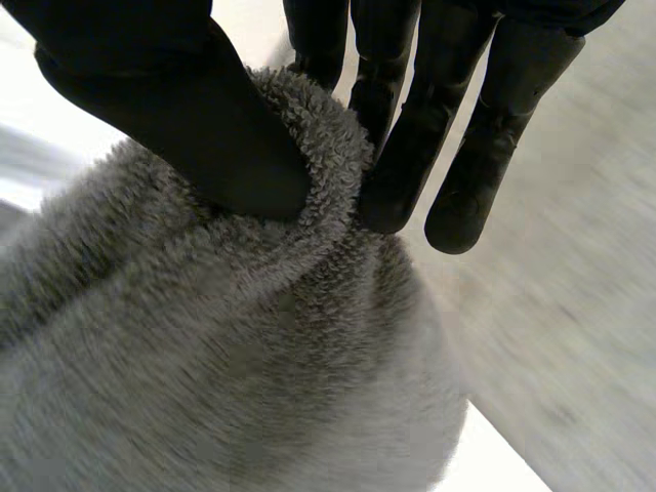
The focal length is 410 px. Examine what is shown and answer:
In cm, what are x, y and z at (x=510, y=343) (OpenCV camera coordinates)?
(24.1, 13.1, 52.0)

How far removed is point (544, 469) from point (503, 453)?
58 millimetres

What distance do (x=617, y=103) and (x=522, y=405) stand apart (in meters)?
0.39

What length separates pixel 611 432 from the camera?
448 millimetres

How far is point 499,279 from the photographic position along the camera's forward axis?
53.8 cm

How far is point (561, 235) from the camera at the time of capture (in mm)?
502

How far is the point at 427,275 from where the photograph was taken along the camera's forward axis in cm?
59.7

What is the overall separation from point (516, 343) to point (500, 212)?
174mm

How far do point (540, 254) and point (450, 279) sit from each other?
12.1 cm

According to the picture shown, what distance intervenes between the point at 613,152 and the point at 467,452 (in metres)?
0.39

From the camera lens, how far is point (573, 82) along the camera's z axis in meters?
0.51

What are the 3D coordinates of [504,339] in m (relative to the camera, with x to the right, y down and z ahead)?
(0.235, 0.127, 0.525)

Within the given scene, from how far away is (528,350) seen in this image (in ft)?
1.66

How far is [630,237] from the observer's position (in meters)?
0.46

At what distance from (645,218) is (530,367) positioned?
0.22m

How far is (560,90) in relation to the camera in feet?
1.71

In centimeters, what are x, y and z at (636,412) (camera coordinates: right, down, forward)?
(34.1, 18.6, 43.7)

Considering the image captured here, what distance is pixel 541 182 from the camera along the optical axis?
52.2 cm
